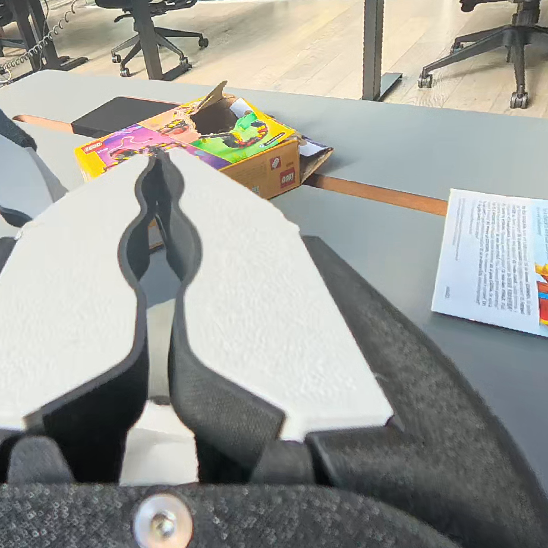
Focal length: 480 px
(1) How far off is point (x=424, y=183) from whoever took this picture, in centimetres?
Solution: 41.2 cm.
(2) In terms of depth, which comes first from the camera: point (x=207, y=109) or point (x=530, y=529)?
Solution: Point (x=530, y=529).
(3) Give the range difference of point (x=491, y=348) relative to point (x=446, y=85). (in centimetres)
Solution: -190.7 cm.
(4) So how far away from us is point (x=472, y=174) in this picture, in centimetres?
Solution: 41.9 cm.
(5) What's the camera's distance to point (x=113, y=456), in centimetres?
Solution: 23.7 cm.
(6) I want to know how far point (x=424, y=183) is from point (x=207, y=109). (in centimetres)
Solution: 20.8 cm.
